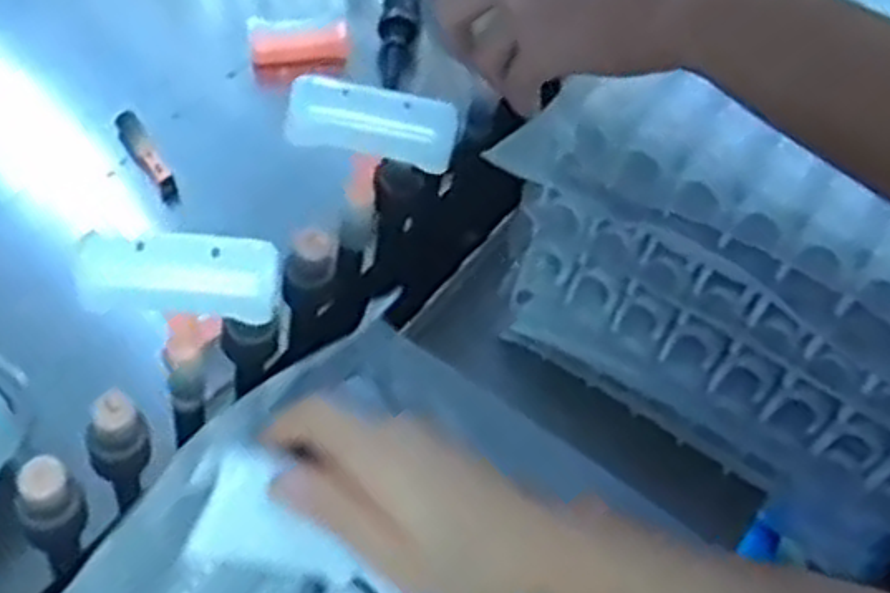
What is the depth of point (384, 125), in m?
0.483
